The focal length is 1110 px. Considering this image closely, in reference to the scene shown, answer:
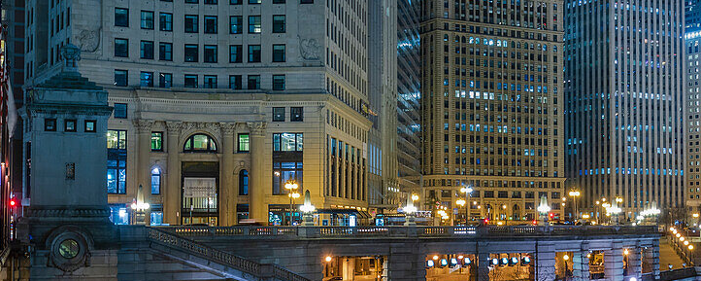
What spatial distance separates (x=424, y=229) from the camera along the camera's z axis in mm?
75905

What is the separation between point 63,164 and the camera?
2431 inches

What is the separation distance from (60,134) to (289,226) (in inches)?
615

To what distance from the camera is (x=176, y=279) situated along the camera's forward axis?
6259 cm

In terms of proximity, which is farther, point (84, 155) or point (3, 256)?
point (84, 155)

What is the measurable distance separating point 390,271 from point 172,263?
1709 cm

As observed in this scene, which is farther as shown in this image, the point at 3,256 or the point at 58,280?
the point at 58,280

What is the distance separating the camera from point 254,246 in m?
68.0

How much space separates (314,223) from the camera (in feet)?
262

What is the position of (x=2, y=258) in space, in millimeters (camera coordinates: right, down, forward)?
(-15299, 5169, 49366)

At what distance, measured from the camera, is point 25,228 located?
198ft

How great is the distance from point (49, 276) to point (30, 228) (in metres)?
2.80

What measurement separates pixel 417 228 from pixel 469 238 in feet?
16.0

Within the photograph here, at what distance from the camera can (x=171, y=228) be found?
2625 inches

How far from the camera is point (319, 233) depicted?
231ft

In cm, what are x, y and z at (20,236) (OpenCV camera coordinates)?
(-1770, 517, 6028)

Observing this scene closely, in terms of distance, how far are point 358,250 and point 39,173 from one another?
21.5 metres

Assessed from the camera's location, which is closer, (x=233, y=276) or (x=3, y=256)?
(x=3, y=256)

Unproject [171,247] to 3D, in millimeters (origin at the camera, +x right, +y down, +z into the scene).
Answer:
(-9972, 5953, 62159)

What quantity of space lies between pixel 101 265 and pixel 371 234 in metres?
19.4

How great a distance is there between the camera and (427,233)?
2986 inches
